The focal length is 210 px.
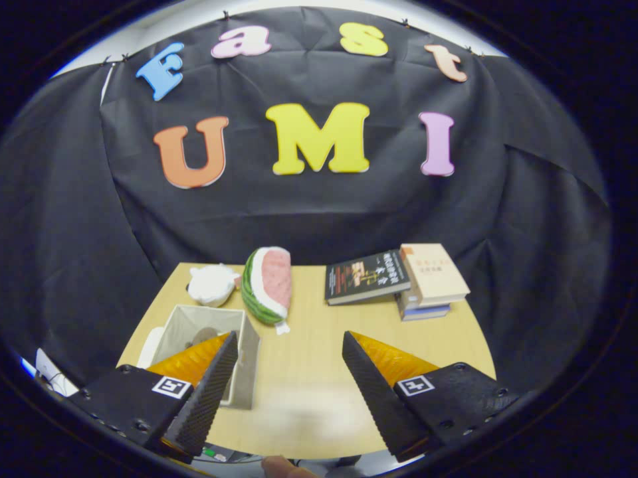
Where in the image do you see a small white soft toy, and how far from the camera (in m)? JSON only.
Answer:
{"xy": [212, 284], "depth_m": 0.602}

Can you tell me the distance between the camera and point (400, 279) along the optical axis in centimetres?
60.4

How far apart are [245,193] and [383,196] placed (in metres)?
0.548

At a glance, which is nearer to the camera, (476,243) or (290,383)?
(290,383)

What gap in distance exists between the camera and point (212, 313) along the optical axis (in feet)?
1.444

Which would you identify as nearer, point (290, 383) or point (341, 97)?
point (290, 383)

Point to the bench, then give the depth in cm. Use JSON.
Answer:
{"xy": [310, 372], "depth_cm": 44.4}

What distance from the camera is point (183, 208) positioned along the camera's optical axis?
803 mm

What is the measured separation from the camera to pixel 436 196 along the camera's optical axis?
31.97 inches

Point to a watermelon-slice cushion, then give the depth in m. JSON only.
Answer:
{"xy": [269, 284], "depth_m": 0.580}

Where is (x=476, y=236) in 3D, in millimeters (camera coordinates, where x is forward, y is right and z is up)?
(887, 828, 23)

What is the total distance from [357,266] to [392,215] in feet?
1.034

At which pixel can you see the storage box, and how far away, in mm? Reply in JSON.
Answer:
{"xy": [245, 372], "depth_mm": 362}

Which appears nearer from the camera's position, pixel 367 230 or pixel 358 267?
pixel 358 267

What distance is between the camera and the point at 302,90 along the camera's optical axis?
1.922ft

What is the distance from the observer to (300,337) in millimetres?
550

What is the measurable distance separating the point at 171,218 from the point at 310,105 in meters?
0.811

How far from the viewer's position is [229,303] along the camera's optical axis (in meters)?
0.651

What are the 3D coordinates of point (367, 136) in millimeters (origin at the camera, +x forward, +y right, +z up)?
(690, 187, 431)

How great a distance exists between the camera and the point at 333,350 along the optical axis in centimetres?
50.9

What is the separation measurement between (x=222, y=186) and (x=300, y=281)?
0.530 meters
